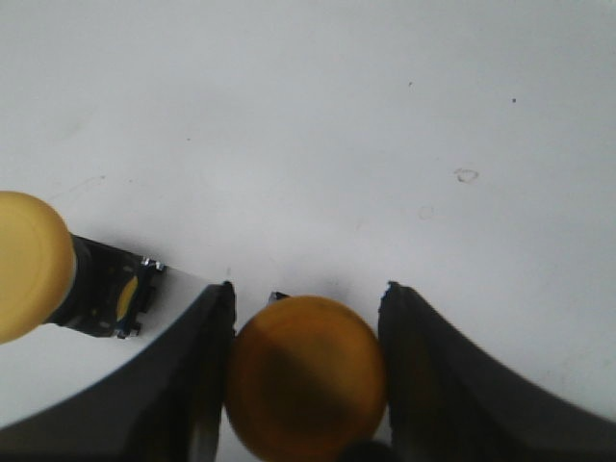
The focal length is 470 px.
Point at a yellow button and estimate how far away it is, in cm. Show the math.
Position in the image: (37, 255)
Edges: (37, 199), (37, 325)
Span in pixels = 325 - 199 = 126 px
True span ≈ 3.2 cm
Distance = focal length * true span / span in pixels = 470 * 3.2 / 126 = 11.9 cm
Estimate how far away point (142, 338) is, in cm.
18.5
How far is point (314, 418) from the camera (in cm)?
10.9
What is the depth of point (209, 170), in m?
0.203
